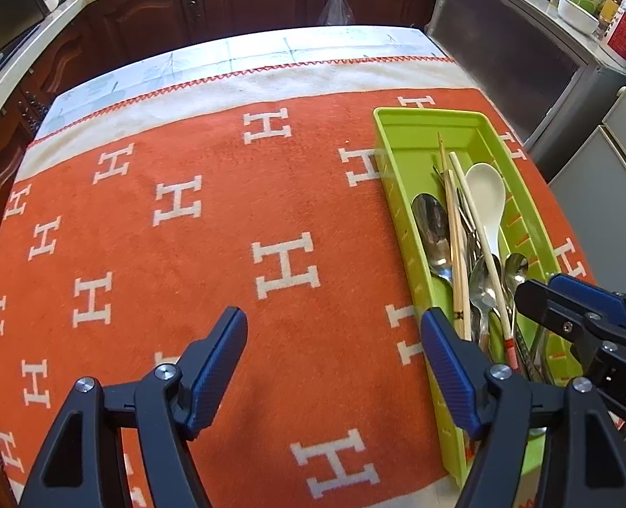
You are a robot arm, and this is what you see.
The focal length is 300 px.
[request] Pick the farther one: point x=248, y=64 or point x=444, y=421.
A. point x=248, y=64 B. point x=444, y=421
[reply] A.
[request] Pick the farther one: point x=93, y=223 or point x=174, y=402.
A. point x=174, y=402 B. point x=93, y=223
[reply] B.
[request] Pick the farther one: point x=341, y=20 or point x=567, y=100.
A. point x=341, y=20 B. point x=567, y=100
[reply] A.
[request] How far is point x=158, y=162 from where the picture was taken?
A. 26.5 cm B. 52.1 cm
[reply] A.
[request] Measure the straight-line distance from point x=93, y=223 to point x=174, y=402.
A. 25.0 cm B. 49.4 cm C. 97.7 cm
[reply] A.
